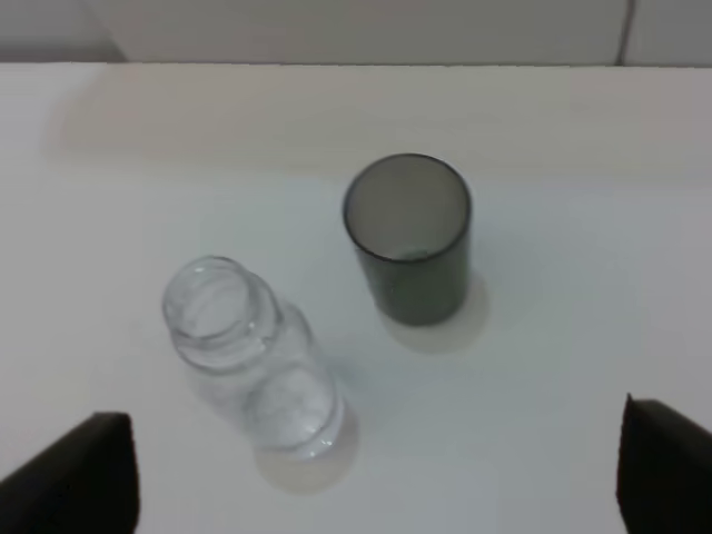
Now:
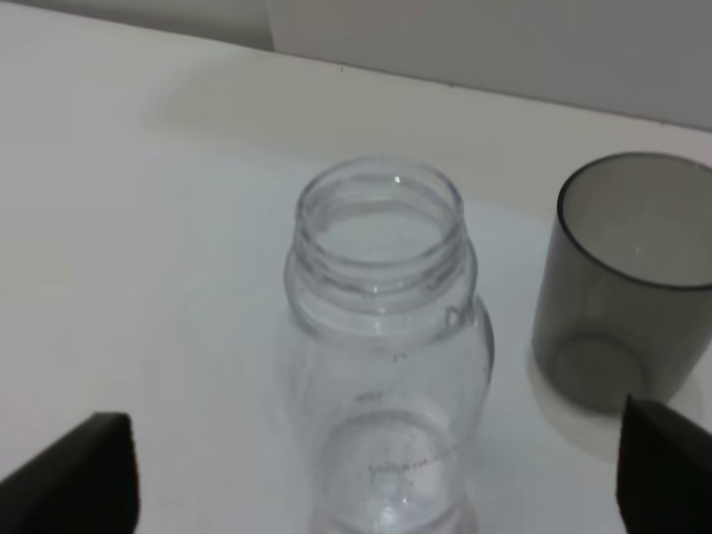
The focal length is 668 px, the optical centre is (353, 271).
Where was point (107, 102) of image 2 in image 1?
out of view
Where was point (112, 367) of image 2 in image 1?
[61, 377]
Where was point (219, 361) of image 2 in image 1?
[135, 350]
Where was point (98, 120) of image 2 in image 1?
out of view
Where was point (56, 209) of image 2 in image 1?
out of view
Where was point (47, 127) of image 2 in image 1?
out of view
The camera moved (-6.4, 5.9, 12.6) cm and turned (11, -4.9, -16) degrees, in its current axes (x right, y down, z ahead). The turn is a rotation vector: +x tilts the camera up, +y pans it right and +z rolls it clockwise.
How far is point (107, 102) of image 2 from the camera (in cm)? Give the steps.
In image 1: out of view, so can't triangulate
Depth by eye ≈ 47.4 cm
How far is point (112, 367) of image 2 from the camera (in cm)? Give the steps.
In image 1: (61, 377)
Lens distortion: small
Without the rotation = (61, 377) rotated by (-11, 4.9, 16) degrees = (81, 427)
Disparity in y = 427 - 367 = 60 px
Pixels from centre = 427 - 271 = 156 px
Depth = (focal length * move down - pixels from centre * move ahead) / disparity = (668 * 5.9 - 156 * 12.6) / 60 = (3941.2 - 1965.6) / 60 = 1975.6 / 60 = 32.9 cm
